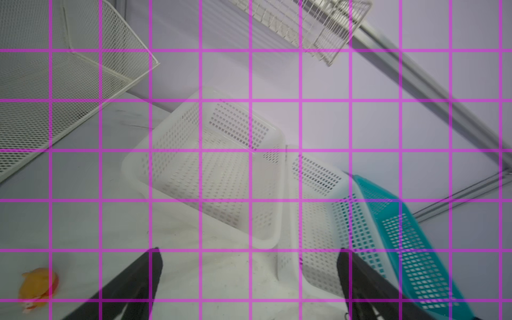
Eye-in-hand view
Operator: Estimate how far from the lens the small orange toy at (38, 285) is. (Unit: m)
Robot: 0.193
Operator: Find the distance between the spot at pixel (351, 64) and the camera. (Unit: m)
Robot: 0.433
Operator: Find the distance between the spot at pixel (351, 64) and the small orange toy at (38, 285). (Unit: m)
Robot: 0.626
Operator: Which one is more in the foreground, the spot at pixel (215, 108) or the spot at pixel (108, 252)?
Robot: spot at pixel (108, 252)
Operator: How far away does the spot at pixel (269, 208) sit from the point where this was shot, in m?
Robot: 0.348
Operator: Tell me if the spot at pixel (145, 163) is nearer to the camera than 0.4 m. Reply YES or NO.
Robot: YES.
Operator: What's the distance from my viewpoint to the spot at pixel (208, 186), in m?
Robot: 0.413
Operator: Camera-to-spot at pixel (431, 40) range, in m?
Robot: 0.391
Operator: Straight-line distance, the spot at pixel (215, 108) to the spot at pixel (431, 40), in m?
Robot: 0.522
